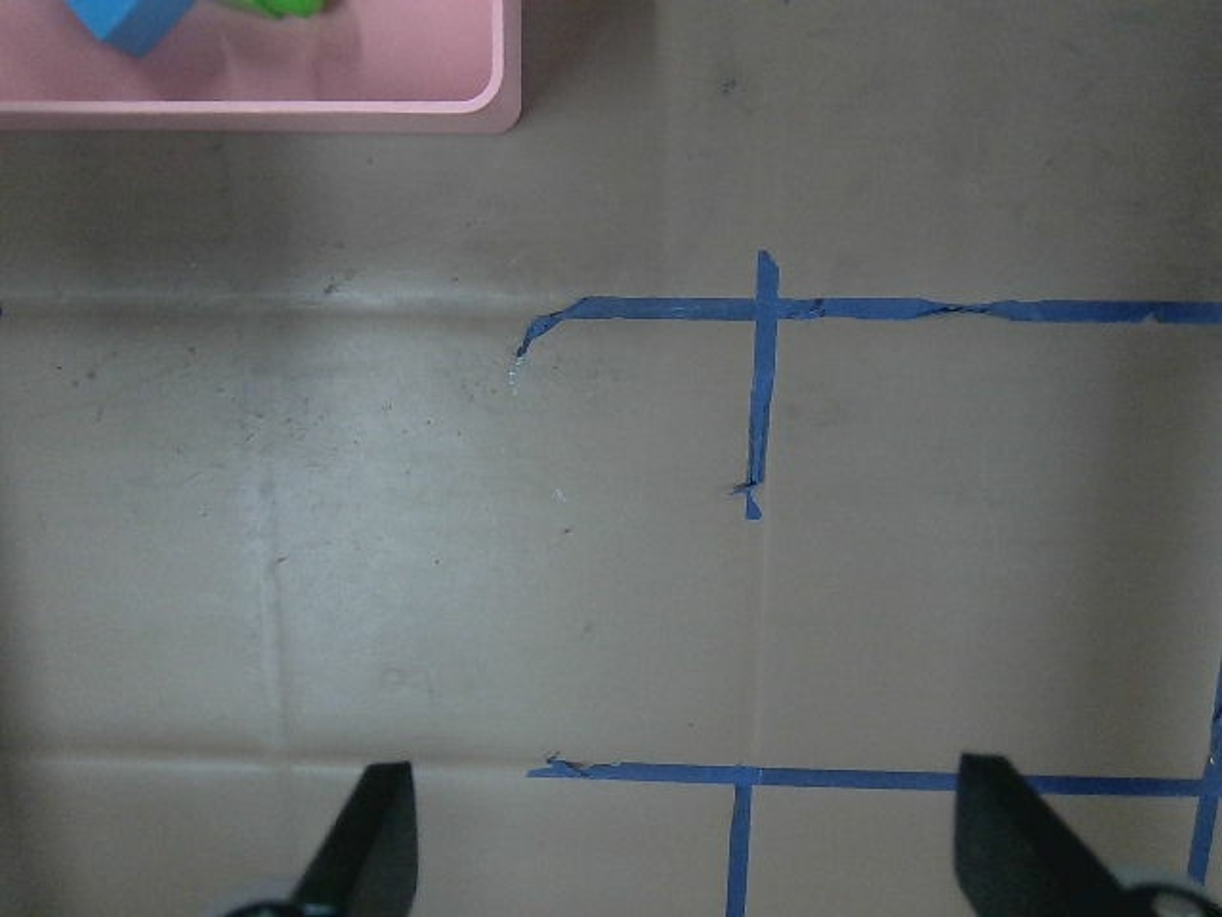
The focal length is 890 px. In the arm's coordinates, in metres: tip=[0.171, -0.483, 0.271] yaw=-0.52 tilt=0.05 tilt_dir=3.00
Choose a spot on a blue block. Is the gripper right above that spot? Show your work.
Blue block: pixel (134, 27)
Where the gripper would land: (666, 501)
Gap right in the image: about -0.226 m
Gap up in the image: about 0.218 m
Image right, in the arm's axes = (cos(yaw), sin(yaw)) = (cos(-0.52), sin(-0.52)) = (0.868, -0.497)
Image up, in the arm's axes = (-sin(yaw), cos(yaw)) = (0.497, 0.868)
Move = gap right * image right + gap up * image up = -0.226 * (0.868, -0.497) + 0.218 * (0.497, 0.868) = (-0.088, 0.302) m
Target = tip + move = (0.171, -0.483) + (-0.088, 0.302) = (0.083, -0.181) m
Distance to move = sqrt((-0.088)^2 + 0.302^2) = 0.315 m
Lined up (within 0.02 m)? 0.315 >= 0.02, so no
